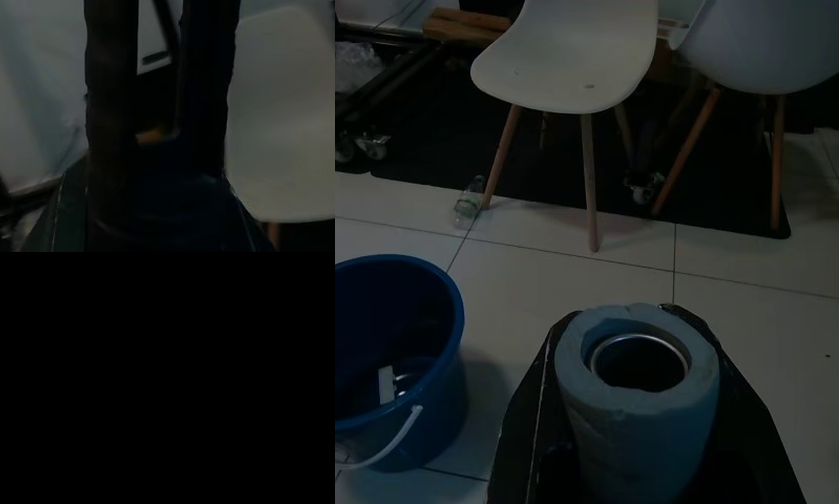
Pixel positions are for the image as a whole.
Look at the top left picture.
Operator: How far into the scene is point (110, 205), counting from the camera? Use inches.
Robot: 2.7
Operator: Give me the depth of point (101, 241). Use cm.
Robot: 7.0
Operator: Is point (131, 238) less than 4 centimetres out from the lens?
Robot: No
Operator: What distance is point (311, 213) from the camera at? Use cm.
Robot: 97.8
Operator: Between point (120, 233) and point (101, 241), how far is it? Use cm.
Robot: 0.4
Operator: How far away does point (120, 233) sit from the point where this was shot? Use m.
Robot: 0.069
